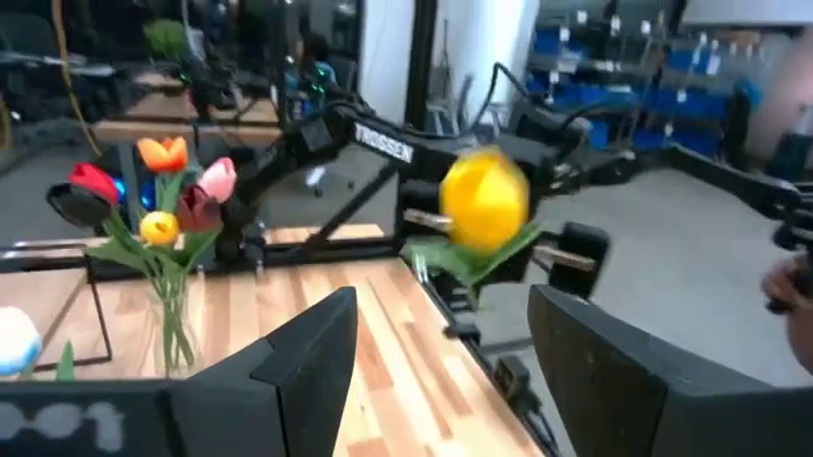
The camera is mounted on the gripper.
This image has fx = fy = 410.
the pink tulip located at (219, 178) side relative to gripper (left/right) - Left
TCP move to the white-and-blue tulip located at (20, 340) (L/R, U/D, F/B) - 28.9 cm left, 11.8 cm down, 15.0 cm forward
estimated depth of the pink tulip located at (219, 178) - 40.8 cm
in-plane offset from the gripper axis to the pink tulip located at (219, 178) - 20.0 cm left, 3.3 cm down
